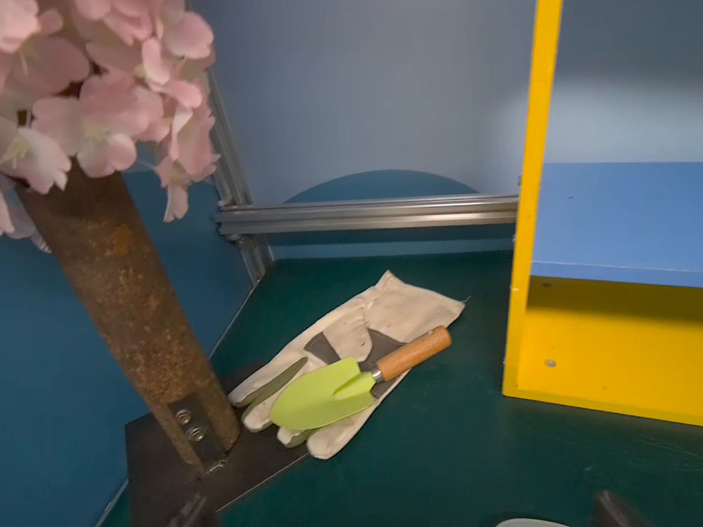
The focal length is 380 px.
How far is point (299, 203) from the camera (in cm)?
53.0
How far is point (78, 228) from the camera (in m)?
0.18
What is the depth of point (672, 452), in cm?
30.5
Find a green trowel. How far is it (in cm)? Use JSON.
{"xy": [327, 393], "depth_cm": 36.8}
